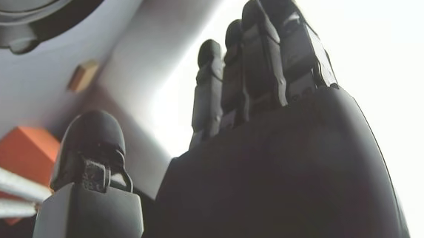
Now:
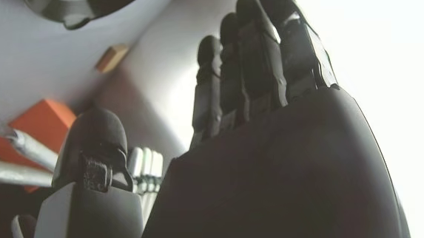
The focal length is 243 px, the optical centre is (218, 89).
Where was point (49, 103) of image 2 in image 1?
[24, 131]
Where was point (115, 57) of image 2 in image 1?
[85, 75]
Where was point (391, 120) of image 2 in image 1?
[372, 107]
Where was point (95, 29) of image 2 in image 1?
[55, 50]
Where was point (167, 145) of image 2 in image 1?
[155, 158]
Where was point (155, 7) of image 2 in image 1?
[119, 20]
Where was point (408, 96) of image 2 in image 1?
[384, 80]
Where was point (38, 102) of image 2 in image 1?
[11, 131]
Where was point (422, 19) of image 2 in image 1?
[387, 2]
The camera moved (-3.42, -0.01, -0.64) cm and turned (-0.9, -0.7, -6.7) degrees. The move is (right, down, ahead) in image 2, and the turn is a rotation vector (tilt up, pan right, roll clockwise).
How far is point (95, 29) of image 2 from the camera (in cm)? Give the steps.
In image 1: (55, 50)
Lens distortion: small
Corrected for the turn = (55, 50) rotated by (0.9, 0.7, 6.7) degrees = (65, 28)
Disparity in x = 65 - 95 = -30 px
Pixels from centre = 65 - 218 = -153 px
Depth = (focal length × move right - pixels from centre × move ahead) / disparity = (243 × (-3.42) - (-153) × (-0.64)) / (-30) = (-831.06 - 97.92) / (-30) = -928.98 / (-30) = 31.0 cm
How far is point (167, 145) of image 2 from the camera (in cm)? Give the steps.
In image 1: (155, 158)
Lens distortion: small
Corrected for the turn = (155, 158) rotated by (0.9, 0.7, 6.7) degrees = (151, 146)
Disparity in x = 151 - 167 = -16 px
Pixels from centre = 151 - 218 = -67 px
Depth = (focal length × move right - pixels from centre × move ahead) / disparity = (243 × (-3.42) - (-67) × (-0.64)) / (-16) = (-831.06 - 42.88) / (-16) = -873.94 / (-16) = 54.6 cm
